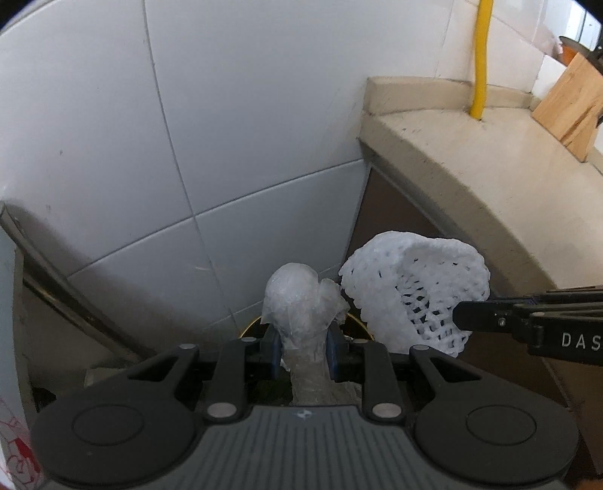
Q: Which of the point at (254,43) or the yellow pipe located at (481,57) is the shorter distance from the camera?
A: The point at (254,43).
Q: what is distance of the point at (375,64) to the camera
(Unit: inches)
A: 9.4 in.
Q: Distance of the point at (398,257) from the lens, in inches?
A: 5.4 in.
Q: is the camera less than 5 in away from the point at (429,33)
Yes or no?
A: No.
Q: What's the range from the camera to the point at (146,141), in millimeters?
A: 196 mm.
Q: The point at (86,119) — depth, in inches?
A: 5.9 in.
